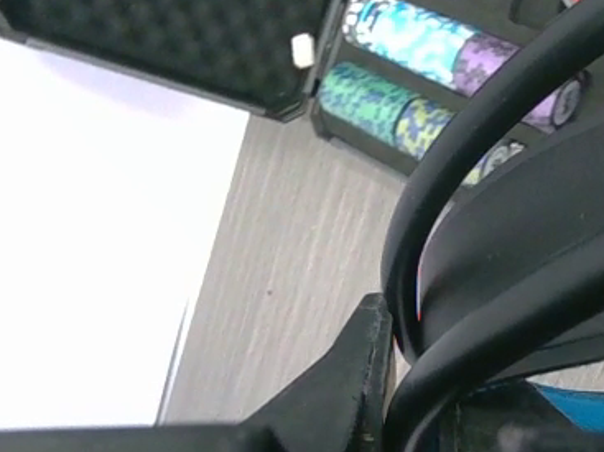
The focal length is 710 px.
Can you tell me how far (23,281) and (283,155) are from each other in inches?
8.99

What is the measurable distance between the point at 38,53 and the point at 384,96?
0.25 metres

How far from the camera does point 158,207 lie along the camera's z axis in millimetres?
663

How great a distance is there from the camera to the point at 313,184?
0.59 m

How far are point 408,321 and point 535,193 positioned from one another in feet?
0.11

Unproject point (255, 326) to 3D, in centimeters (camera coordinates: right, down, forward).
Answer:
(-3.8, 8.9, 64.7)

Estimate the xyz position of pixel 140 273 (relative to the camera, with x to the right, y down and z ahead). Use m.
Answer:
(-0.143, 0.044, 0.683)

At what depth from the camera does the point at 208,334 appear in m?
0.69

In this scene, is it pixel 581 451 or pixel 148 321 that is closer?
pixel 581 451

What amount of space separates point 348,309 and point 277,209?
0.11 metres

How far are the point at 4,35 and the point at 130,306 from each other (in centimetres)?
28.8

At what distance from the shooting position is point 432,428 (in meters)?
0.09

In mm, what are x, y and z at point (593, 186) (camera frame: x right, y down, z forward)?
(38, -5, 89)

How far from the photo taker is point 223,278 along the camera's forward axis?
67.3 cm

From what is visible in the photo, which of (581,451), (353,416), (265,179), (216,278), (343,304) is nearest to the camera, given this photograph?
(581,451)

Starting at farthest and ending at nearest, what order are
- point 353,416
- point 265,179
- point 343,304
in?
point 265,179, point 343,304, point 353,416

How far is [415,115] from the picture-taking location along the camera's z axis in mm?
445

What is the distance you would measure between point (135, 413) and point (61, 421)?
77 mm

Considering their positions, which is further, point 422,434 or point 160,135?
point 160,135

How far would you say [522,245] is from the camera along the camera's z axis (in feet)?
0.31

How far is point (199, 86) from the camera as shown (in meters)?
0.51

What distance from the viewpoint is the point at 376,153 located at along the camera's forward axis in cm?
48.5
